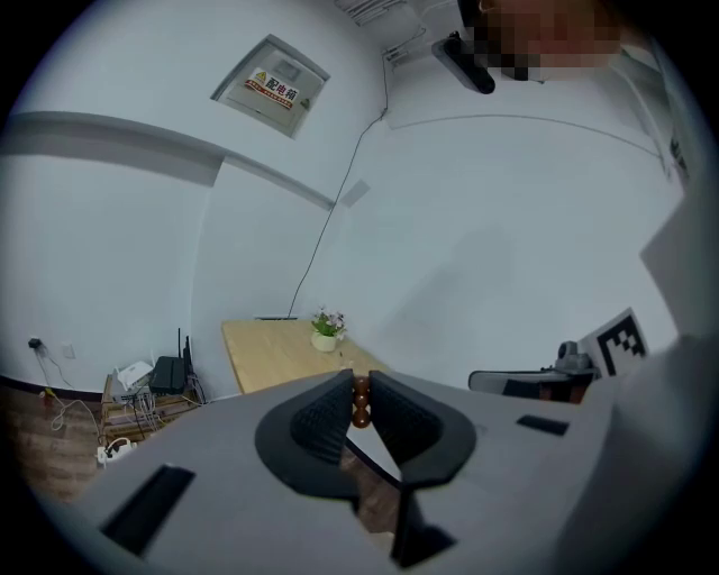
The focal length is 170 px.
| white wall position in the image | <507, 224> |
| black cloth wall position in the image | no black cloth wall visible |
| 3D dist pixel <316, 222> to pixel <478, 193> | 91 cm |
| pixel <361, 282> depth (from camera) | 100 cm |
